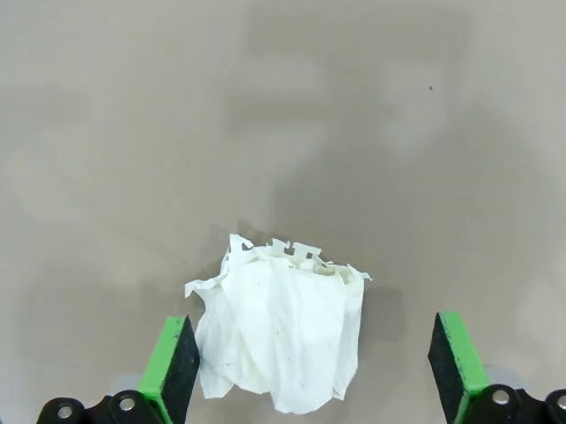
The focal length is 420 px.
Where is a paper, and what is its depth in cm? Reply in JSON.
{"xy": [278, 326], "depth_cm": 13.4}
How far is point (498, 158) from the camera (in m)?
0.145
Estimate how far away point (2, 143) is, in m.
0.152
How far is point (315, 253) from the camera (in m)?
0.151
